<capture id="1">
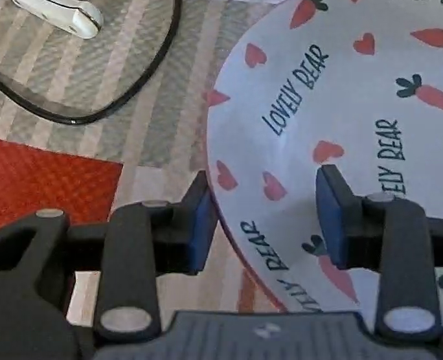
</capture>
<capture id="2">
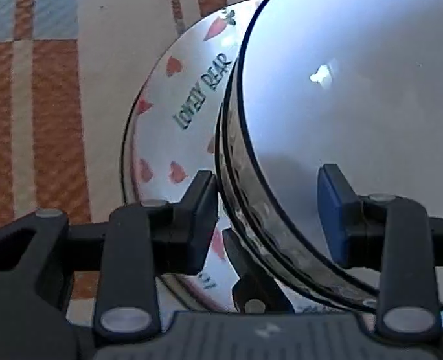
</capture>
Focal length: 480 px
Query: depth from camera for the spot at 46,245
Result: approx. 8.5 centimeters
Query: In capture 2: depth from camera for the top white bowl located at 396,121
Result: approx. 17.5 centimeters
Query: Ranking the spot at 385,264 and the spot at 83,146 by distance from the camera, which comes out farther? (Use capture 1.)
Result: the spot at 83,146
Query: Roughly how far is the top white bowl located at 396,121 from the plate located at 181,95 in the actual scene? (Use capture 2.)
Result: approx. 11.8 centimeters
